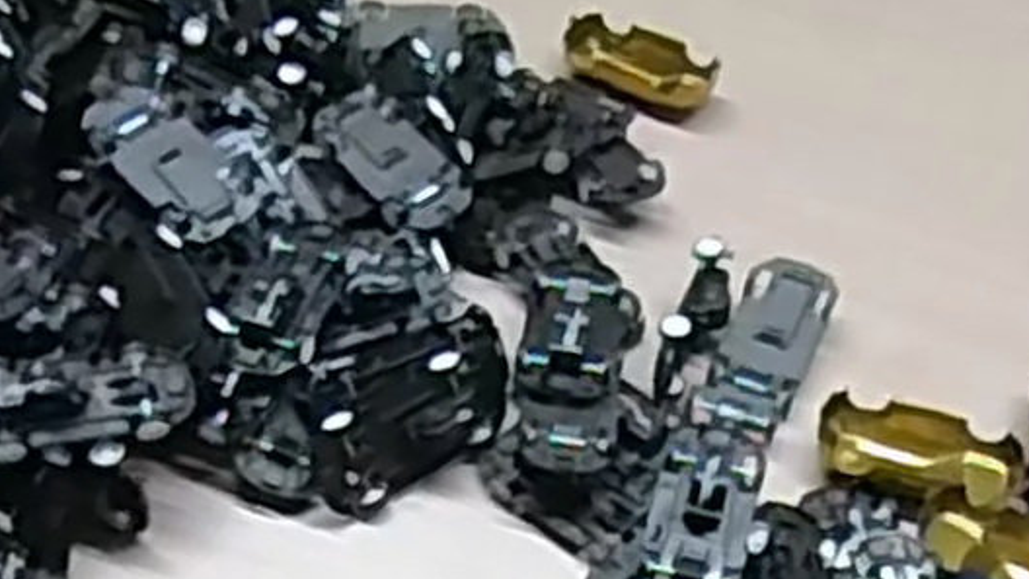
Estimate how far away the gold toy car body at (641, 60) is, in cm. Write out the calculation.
Opposite edges: (563, 37), (712, 96)
Real size ≈ 6.4 cm
Size in pixels = √((712 - 563)² + (96 - 37)²) = 160 px
Focal length ≈ 1540 px
Depth = focal length · real size / size in pixels = 1540 · 6.4 / 160 = 61.6 cm
